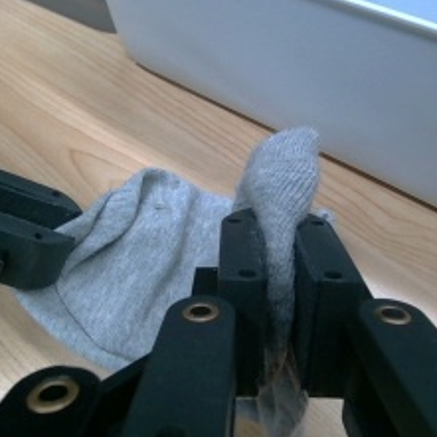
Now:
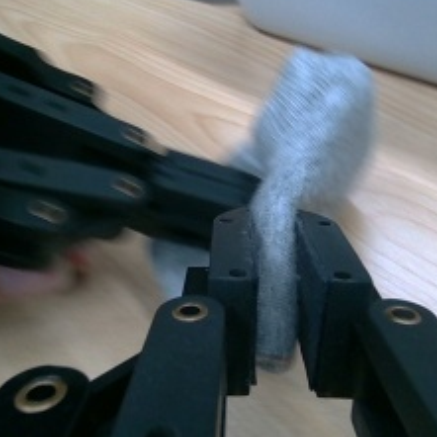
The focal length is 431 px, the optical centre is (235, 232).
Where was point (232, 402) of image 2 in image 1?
hidden
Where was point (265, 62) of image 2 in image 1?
[142, 99]
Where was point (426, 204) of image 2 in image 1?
hidden
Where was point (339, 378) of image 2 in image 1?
on the gripper
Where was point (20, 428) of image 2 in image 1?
on the gripper
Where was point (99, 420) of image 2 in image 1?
on the gripper
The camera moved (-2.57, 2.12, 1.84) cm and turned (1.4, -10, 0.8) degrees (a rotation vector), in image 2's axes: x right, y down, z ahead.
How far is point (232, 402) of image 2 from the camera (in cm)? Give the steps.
Match in image 1: hidden, so can't triangulate
Depth by eye ≈ 12.8 cm
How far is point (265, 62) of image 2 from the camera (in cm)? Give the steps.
Match in image 1: (142, 99)
Lens distortion: small
Corrected for the turn = (142, 99) rotated by (-1.4, 10, -0.8) degrees = (217, 114)
Parallax in y = 114 - 62 = 52 px
Pixels from centre = 114 - 232 = -118 px
Depth = (focal length * move down - pixels from centre * move ahead) / parallax = (431 * 2.12 - (-118) * 1.84) / 52 = (913.72 - (-217.12)) / 52 = 1130.84 / 52 = 21.7 cm
